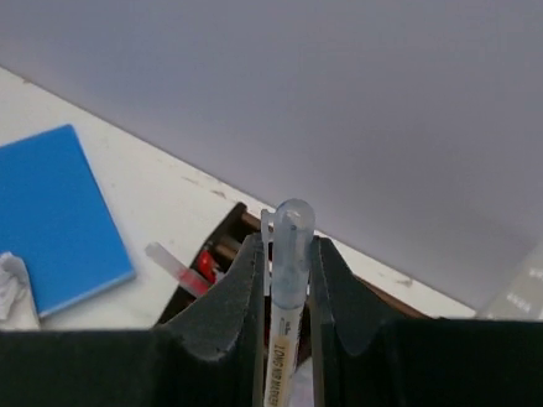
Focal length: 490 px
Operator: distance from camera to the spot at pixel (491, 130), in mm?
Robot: 348 mm.
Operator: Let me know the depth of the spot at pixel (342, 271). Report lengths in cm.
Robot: 11.2 cm.
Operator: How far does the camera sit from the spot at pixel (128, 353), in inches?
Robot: 1.4 in.
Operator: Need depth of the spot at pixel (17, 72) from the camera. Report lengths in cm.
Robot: 66.5 cm.
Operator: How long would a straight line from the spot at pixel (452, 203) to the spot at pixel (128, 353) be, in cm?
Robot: 41.9 cm.
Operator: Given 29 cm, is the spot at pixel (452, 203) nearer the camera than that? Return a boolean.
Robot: False
